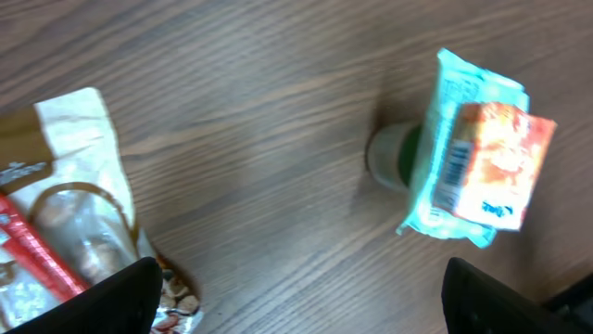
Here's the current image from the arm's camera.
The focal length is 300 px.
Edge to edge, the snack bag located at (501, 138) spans 60 millimeters.
